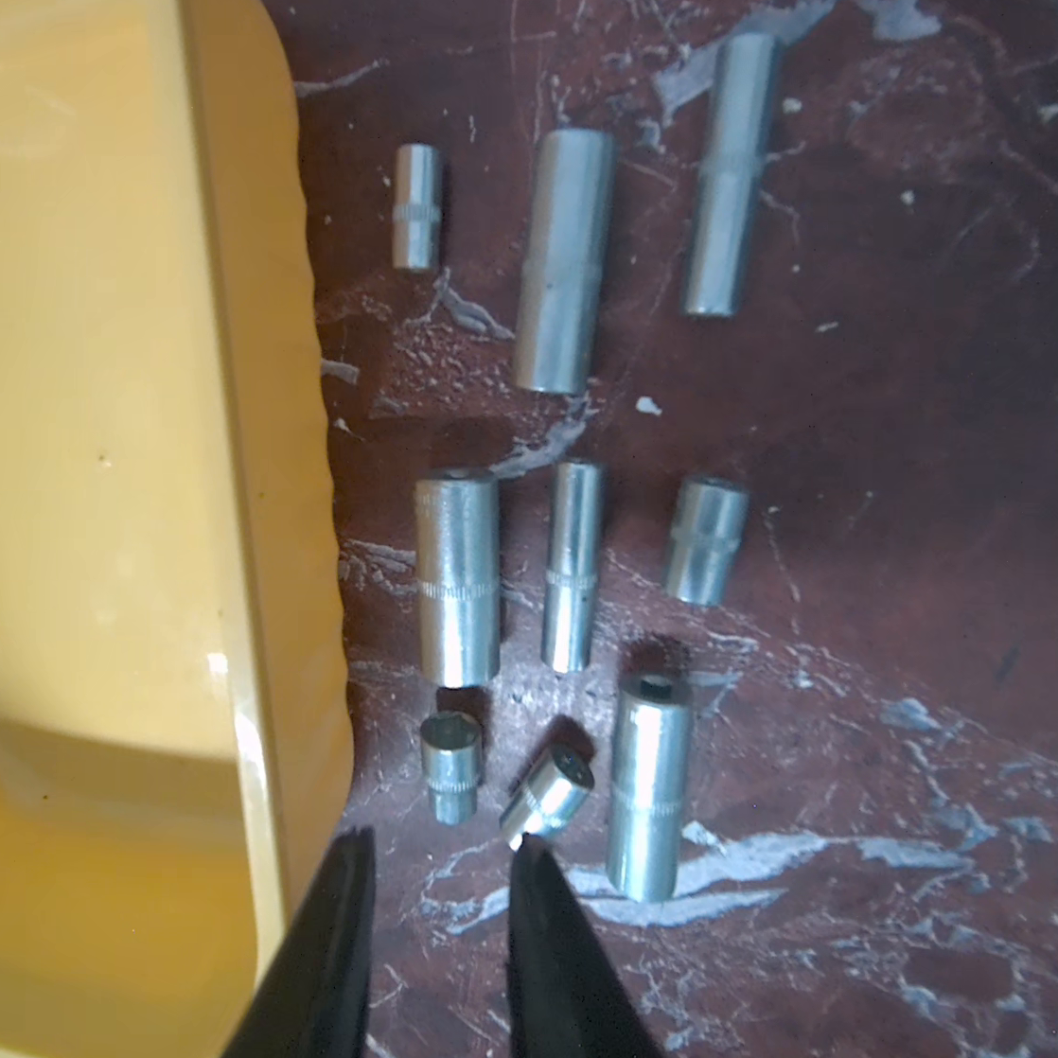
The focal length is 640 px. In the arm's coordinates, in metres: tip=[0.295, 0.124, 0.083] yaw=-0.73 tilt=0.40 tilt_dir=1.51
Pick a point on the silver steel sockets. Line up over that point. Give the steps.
Silver steel sockets: at (565, 260)
Spot straight below the gripper: (511, 665)
Gap right in the image ≈ 0.012 m
Gap up in the image ≈ 0.090 m
Image right, in the arm's axes = (cos(yaw), sin(yaw)) = (cos(-0.73), sin(-0.73)) = (0.745, -0.667)
Image up, in the arm's axes = (-sin(yaw), cos(yaw)) = (0.667, 0.745)
Move = gap right · image right + gap up · image up = 0.012 · (0.745, -0.667) + 0.090 · (0.667, 0.745) = (0.069, 0.059) m
New position = tip + move = (0.295, 0.124) + (0.069, 0.059) = (0.364, 0.183) m
Length of the move = √(0.069² + 0.059²) = 0.091 m
Lined up before moving (within 0.02 m)? 0.091 ≥ 0.02, so no
